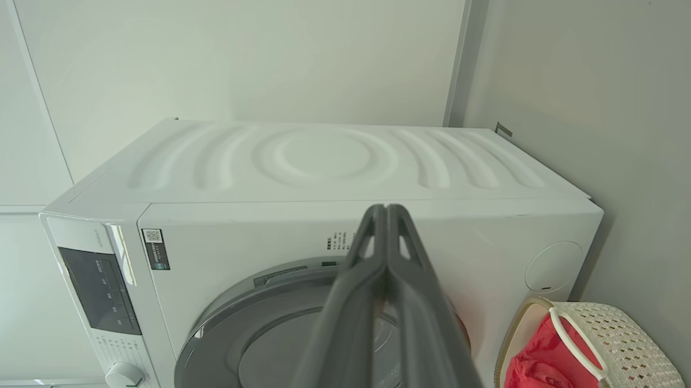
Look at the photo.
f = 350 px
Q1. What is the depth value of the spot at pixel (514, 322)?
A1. roughly 53.7 centimetres

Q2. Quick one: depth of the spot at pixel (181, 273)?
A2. roughly 50.5 centimetres

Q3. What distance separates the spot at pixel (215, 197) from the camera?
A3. roughly 52.5 centimetres

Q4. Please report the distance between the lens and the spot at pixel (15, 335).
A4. roughly 116.8 centimetres

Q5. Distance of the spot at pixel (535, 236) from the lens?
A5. roughly 48.1 centimetres

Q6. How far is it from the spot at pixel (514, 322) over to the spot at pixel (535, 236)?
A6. roughly 16.0 centimetres

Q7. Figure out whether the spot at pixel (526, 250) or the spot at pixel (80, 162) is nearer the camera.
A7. the spot at pixel (526, 250)

